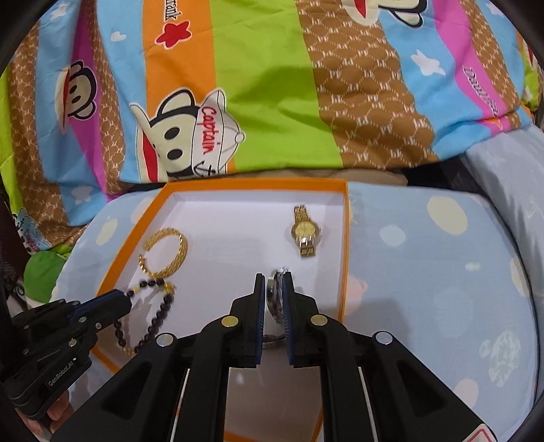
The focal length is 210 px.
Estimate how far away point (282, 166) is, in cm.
28.9
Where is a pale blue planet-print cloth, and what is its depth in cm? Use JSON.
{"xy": [437, 275], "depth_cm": 12.8}
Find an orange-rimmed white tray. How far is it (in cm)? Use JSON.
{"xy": [237, 223], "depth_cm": 20.8}
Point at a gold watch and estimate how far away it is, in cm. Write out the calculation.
Position in the image: (305, 231)
Opposite edges: (291, 231), (320, 231)
Span in the image = 320 - 291 = 29 px
Real span ≈ 2.4 cm
Distance = focal length * real span / span in the image = 210 * 2.4 / 29 = 17.4 cm
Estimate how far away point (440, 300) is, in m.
0.115
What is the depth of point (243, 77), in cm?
25.3
